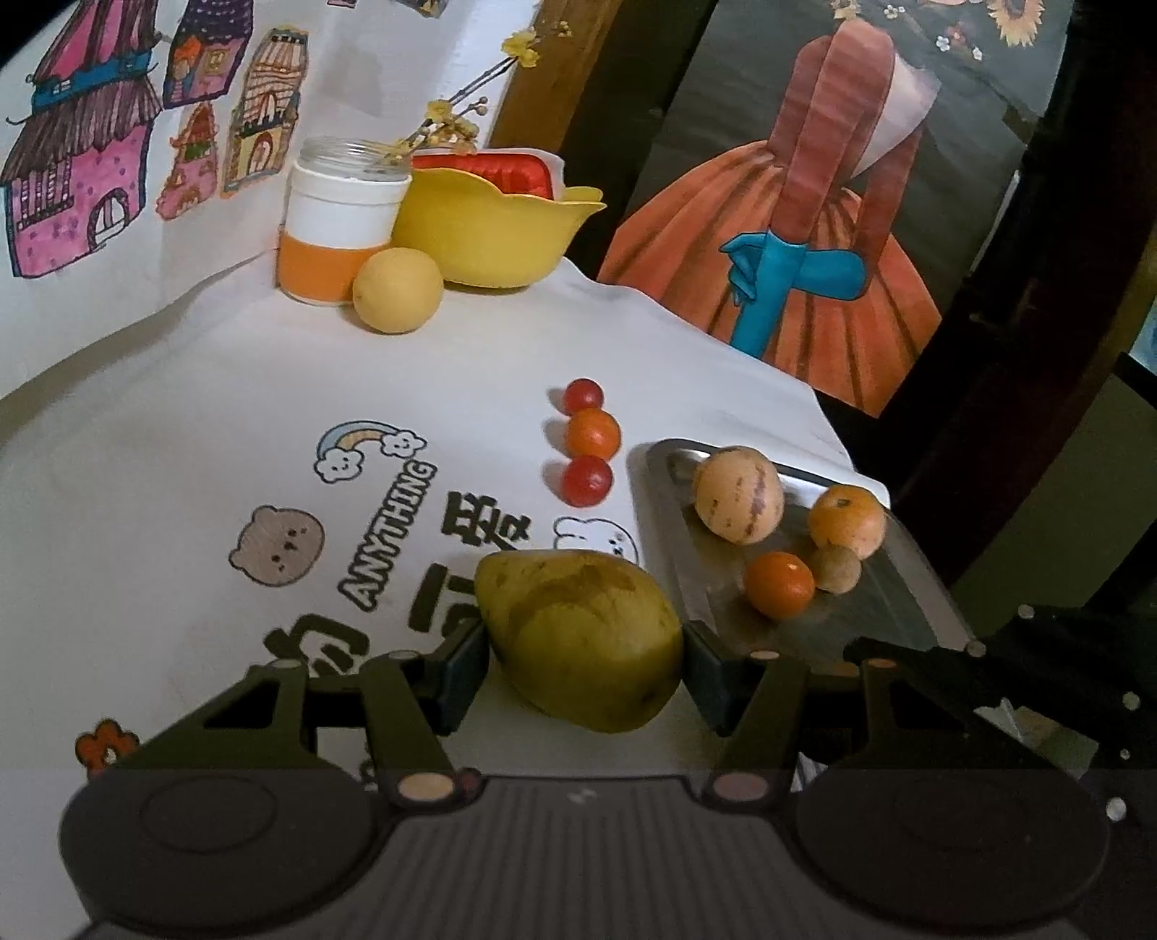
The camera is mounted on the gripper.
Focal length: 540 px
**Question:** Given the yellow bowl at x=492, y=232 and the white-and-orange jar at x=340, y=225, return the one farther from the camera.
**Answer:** the yellow bowl

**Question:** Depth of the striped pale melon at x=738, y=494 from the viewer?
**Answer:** about 25.4 cm

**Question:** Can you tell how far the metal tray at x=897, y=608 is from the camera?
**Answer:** about 27.8 cm

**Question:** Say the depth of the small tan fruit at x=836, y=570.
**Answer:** about 25.5 cm

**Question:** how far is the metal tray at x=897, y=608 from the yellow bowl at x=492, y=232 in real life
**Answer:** about 37.5 cm

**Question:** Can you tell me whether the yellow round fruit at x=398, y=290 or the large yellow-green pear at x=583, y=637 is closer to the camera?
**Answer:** the large yellow-green pear

